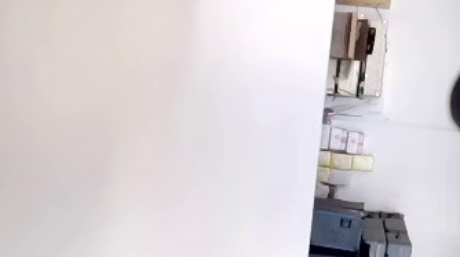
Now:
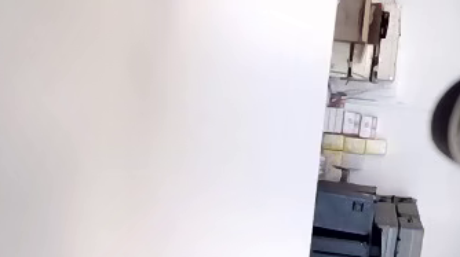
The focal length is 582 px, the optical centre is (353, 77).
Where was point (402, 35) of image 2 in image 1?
[389, 50]
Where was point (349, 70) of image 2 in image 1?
[335, 87]
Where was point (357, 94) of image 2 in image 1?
[343, 110]
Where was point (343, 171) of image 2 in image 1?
[331, 187]
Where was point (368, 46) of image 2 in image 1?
[354, 62]
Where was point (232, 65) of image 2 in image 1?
[237, 136]
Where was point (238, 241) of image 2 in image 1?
out of view
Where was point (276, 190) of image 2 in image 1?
[275, 237]
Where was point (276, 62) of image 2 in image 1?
[275, 118]
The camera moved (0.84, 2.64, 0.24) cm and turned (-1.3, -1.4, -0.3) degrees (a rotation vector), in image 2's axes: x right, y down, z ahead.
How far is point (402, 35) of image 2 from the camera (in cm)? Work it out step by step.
In image 1: (389, 50)
Lens distortion: small
Corrected for the turn = (389, 50) rotated by (1.3, 1.4, 0.3) degrees = (404, 37)
Shift in x = 404 - 402 = 2 px, too small to triangulate
Depth: about 563.7 cm
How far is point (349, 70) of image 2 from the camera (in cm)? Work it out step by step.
In image 1: (335, 87)
Lens distortion: small
Corrected for the turn = (335, 87) rotated by (1.3, 1.4, 0.3) degrees = (349, 74)
Shift in y = 74 - 70 = 4 px, too small to triangulate
Depth: about 562.9 cm
